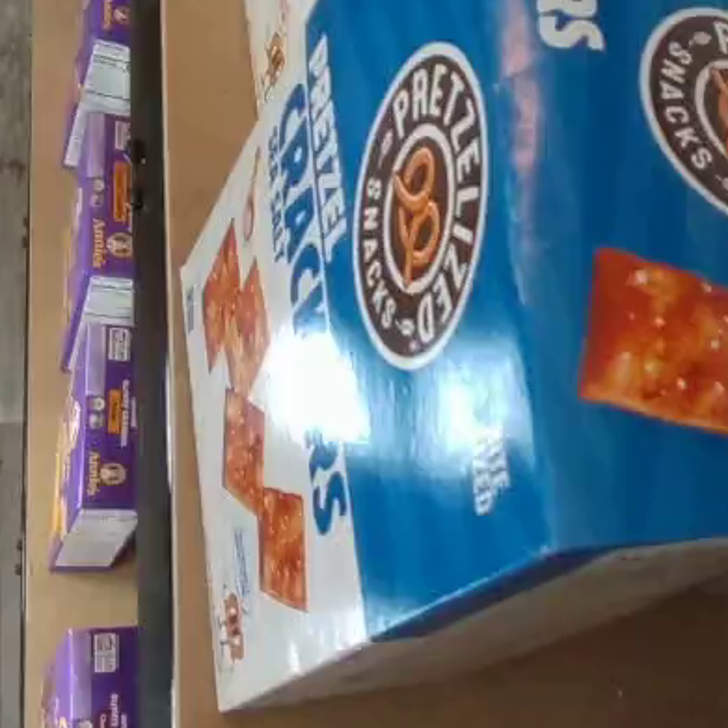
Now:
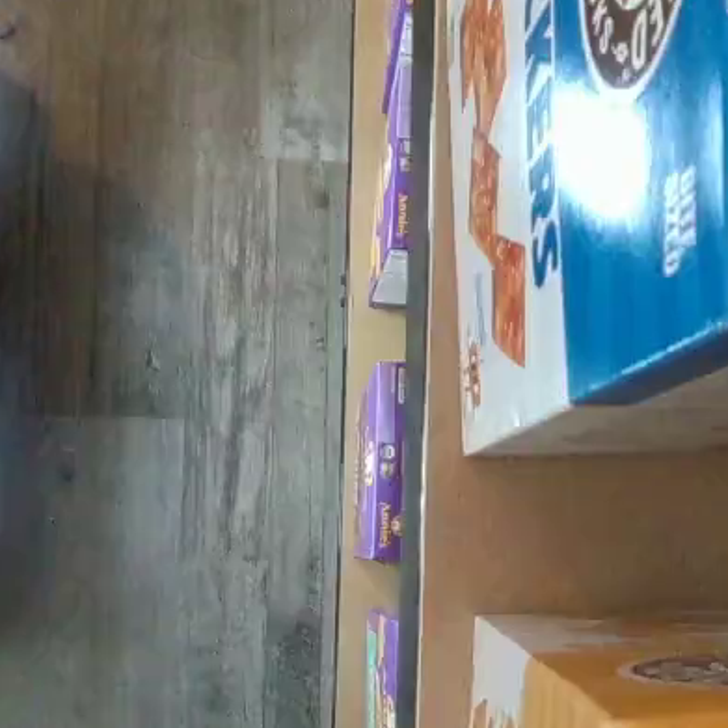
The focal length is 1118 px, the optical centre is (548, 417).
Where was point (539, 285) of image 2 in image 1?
[323, 531]
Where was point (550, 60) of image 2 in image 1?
[324, 330]
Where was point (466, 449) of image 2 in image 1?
[222, 706]
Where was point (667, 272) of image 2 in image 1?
[479, 510]
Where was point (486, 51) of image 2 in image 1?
[241, 320]
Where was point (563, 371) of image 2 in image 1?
[358, 610]
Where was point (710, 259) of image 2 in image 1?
[526, 496]
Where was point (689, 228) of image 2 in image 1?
[500, 471]
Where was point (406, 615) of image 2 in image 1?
out of view
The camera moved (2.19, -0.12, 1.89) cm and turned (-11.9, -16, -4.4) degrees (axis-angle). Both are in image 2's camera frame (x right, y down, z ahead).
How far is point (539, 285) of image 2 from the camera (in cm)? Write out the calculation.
Match in image 1: (323, 531)
Lens distortion: small
With the camera's turn undone = (323, 531) rotated by (11.9, 16, 4.4) degrees = (640, 291)
Disparity in x = 640 − 539 = 101 px
Pixels from centre = 640 − 548 = 92 px
Depth = (focal length × move right − pixels from centre × move ahead) / disparity = (1118 × 2.19 − 92 × 1.89) / 101 = (2448.42 − 173.88) / 101 = 2274.54 / 101 = 22.5 cm
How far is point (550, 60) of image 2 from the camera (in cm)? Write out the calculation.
Match in image 1: (324, 330)
Lens distortion: small
With the camera's turn undone = (324, 330) rotated by (11.9, 16, 4.4) degrees = (654, 86)
Disparity in x = 654 − 550 = 104 px
Pixels from centre = 654 − 548 = 106 px
Depth = (focal length × move right − pixels from centre × move ahead) / disparity = (1118 × 2.19 − 106 × 1.89) / 104 = (2448.42 − 200.34) / 104 = 2248.08 / 104 = 21.6 cm
